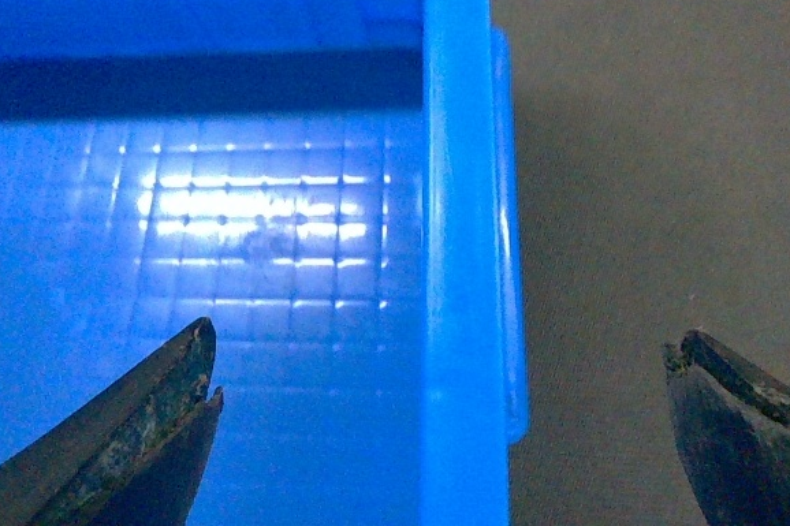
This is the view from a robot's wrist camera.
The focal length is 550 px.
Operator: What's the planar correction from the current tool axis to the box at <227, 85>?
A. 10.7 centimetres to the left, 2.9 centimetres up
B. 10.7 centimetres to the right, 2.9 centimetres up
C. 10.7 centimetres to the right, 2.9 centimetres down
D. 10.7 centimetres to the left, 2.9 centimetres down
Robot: D. 10.7 centimetres to the left, 2.9 centimetres down
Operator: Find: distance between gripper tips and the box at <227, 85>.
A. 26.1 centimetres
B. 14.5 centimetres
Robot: A. 26.1 centimetres
